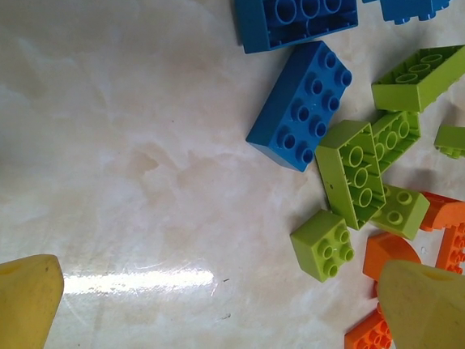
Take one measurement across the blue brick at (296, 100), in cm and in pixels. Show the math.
True size ≈ 3.7 cm
Edges: (273, 88), (331, 119)
Size in the image = √((331 − 273)² + (119 − 88)²) = 66 px
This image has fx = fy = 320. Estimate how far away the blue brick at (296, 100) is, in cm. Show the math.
Depth = focal length × true size / size in the image = 320 × 3.7 / 66 = 17.9 cm
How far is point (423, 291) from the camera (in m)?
0.075
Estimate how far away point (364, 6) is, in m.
0.204
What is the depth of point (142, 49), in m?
0.137
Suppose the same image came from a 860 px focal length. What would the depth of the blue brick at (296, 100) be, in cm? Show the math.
Depth = focal length × true size / size in the image = 860 × 3.7 / 66 = 48.2 cm
